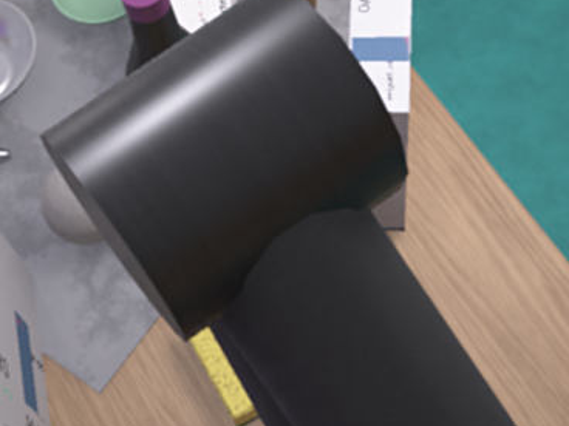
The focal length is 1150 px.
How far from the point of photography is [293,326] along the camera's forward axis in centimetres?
32.6

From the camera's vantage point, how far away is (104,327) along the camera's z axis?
86.1 centimetres

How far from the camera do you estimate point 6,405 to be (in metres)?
0.723

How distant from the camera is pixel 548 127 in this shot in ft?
5.714

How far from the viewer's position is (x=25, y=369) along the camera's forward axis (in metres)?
0.793

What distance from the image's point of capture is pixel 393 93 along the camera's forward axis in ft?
2.365

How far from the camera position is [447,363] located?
0.338m

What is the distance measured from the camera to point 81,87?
3.130 feet

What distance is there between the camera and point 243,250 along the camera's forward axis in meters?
0.315
